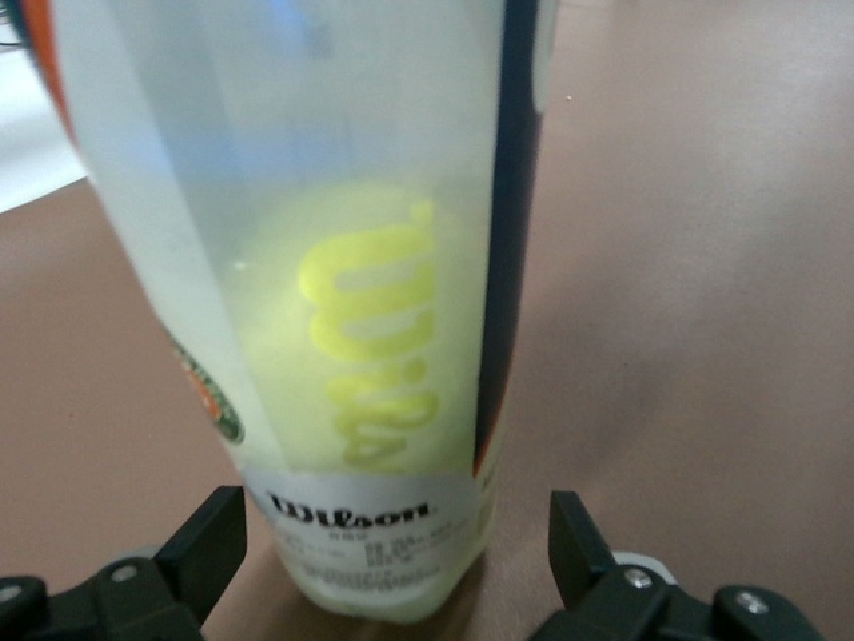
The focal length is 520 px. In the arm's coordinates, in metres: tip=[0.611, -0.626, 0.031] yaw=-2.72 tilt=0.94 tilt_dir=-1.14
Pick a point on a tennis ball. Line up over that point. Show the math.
Tennis ball: at (360, 334)
Spot straight below the gripper: (404, 566)
Gap right in the image ≈ 0.001 m
Gap up in the image ≈ -0.024 m, ignoring height (the point only appears above the landing spot because of the viewpoint)
Image right, in the arm's axes = (cos(yaw), sin(yaw)) = (cos(-2.72), sin(-2.72)) = (-0.912, -0.409)
Image up, in the arm's axes = (-sin(yaw), cos(yaw)) = (0.409, -0.912)
Move = gap right · image right + gap up · image up = 0.001 · (-0.912, -0.409) + (-0.024) · (0.409, -0.912) = (-0.011, 0.021) m
Target = tip + move = (0.611, -0.626) + (-0.011, 0.021) = (0.600, -0.605) m
Length of the move = √((-0.011)² + 0.021²) = 0.024 m
Lined up before the move (within 0.02 m)? 0.024 ≥ 0.02, so no
